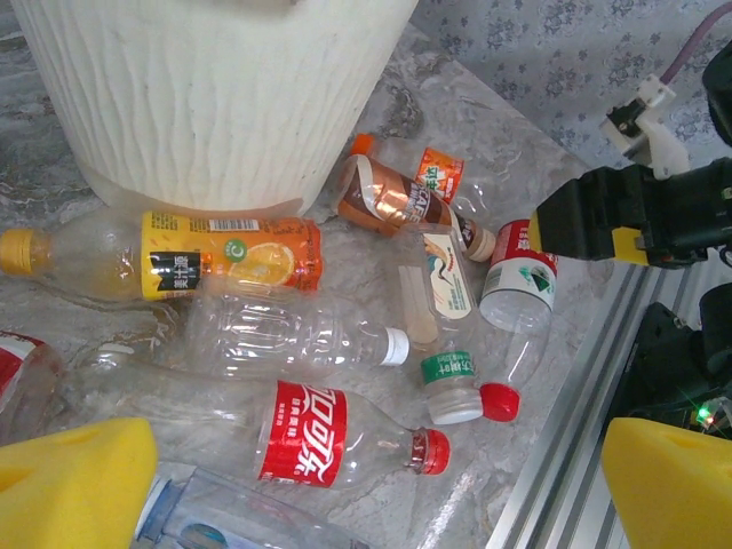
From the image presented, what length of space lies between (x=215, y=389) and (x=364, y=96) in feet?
0.74

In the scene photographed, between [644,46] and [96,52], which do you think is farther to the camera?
[644,46]

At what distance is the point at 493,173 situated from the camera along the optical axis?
1.798ft

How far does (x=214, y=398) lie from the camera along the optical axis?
0.31m

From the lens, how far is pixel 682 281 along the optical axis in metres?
0.57

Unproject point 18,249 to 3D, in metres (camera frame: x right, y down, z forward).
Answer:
(-0.219, -0.016, 0.275)

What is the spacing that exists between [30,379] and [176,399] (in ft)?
0.29

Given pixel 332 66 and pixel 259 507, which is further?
pixel 259 507

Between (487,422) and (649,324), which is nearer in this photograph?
(487,422)

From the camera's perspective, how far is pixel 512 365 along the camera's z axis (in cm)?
41.7

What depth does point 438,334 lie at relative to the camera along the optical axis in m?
0.35

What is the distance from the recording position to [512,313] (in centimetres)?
40.9

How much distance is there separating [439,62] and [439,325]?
441 mm

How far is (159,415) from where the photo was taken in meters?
0.30

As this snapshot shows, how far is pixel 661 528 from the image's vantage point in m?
0.07

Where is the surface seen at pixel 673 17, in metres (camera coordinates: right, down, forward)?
(0.366, -0.312, 0.538)

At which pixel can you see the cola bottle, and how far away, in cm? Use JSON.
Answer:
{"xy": [310, 435], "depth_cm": 26.6}

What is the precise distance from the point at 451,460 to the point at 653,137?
0.29 m
